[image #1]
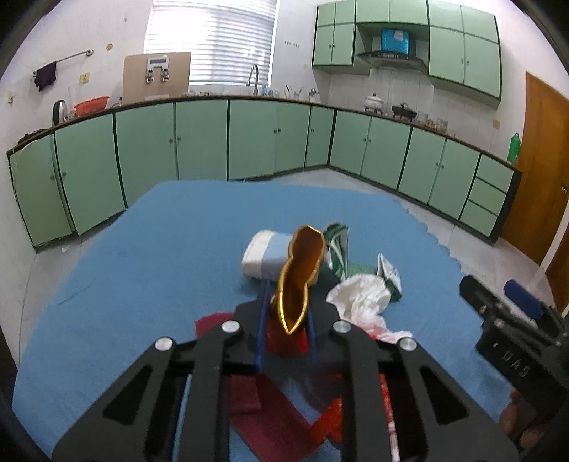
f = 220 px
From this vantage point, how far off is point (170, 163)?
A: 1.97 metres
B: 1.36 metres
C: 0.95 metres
B
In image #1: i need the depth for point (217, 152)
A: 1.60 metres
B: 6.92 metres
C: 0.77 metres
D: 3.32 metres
A
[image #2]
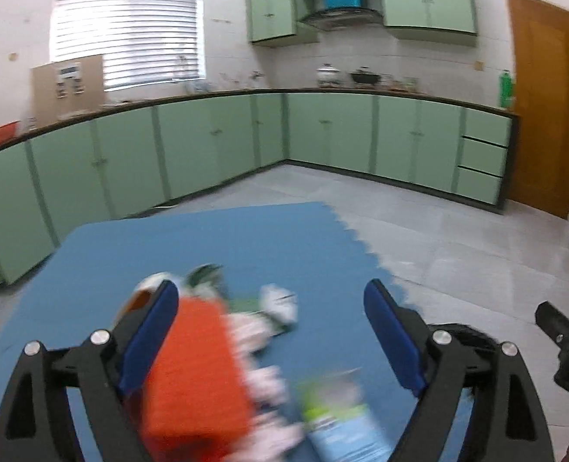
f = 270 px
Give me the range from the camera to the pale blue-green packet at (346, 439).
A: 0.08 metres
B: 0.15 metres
B
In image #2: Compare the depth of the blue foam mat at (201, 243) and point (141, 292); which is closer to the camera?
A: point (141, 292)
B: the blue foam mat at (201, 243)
A
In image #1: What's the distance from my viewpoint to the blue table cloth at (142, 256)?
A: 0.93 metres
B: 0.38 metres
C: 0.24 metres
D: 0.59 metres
C
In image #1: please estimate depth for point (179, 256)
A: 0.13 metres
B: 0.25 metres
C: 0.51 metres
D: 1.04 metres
B
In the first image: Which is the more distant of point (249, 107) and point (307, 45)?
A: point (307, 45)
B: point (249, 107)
A
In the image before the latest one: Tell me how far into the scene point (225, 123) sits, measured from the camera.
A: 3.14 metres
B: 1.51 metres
B
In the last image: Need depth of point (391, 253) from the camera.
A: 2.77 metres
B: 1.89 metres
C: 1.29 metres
C
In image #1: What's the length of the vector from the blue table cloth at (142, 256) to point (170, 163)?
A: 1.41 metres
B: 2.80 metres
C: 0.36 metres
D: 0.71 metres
A
